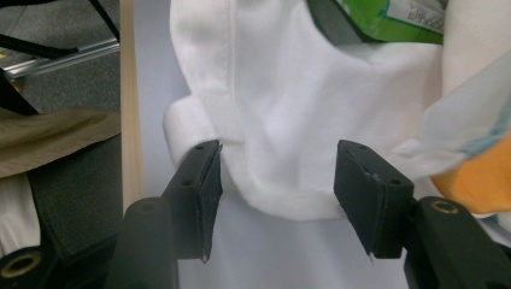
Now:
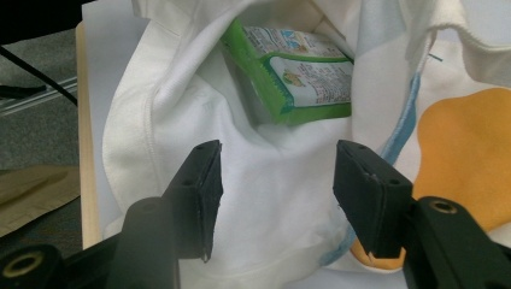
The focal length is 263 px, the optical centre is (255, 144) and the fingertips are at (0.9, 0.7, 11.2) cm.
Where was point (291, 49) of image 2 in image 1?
out of view
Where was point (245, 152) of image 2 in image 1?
[329, 56]
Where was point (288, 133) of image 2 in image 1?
[370, 49]
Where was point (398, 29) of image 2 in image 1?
out of view
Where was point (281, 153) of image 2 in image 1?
[367, 66]
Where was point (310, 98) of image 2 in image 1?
[404, 9]
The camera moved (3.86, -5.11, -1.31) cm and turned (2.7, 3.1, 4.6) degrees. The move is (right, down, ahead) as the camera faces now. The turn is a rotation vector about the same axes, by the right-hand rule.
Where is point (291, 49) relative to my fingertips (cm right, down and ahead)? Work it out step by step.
Same point in image 1: out of view, so can't triangulate
Estimated depth ≈ 22.0 cm
Right of the camera = (x − centre x) × depth ÷ focal length = (291 − 255) × 22.0 ÷ 263 = 3.0 cm
Down from the camera = (y − centre y) × depth ÷ focal length = (49 − 144) × 22.0 ÷ 263 = -7.9 cm
From the fingertips = (right, down, depth) − fingertips = (3.0, -7.9, 22.0) − (0.9, 0.7, 11.2) = (2.1, -8.6, 10.8) cm
Is that point where the fingertips would close? no
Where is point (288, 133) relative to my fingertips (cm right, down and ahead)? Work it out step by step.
Same point in image 1: (370, 49)
Lens distortion: small
Corrected for the turn = (370, 49) rotated by (-2.7, -3.1, -4.6) degrees = (345, 57)
Parallax in y = 57 − 133 = -76 px
Pixels from centre = 57 − 144 = -87 px
Depth = (focal length × move down − pixels from centre × move ahead) ÷ parallax = (263 × (-5.11) − (-87) × (-1.31)) ÷ (-76) = (-1343.93 − 113.97) ÷ (-76) = -1457.9 ÷ (-76) = 19.2 cm
Right of the camera = (x − centre x) × depth ÷ focal length = (288 − 255) × 19.2 ÷ 263 = 2.4 cm
Down from the camera = (y − centre y) × depth ÷ focal length = (133 − 144) × 19.2 ÷ 263 = -0.8 cm
From the fingertips = (right, down, depth) − fingertips = (2.4, -0.8, 19.2) − (0.9, 0.7, 11.2) = (1.5, -1.5, 8.0) cm
Is that point where the fingertips would close? no
